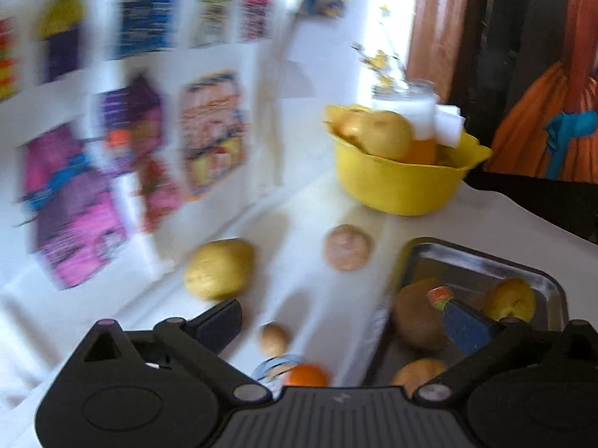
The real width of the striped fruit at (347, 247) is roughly 5 centimeters.
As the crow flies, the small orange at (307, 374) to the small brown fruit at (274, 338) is 4 centimeters.
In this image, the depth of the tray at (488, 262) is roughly 33 centimeters.
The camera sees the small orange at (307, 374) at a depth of 20 centimeters.
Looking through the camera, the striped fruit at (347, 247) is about 30 centimeters away.
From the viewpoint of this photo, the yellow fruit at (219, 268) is 25 centimeters away.
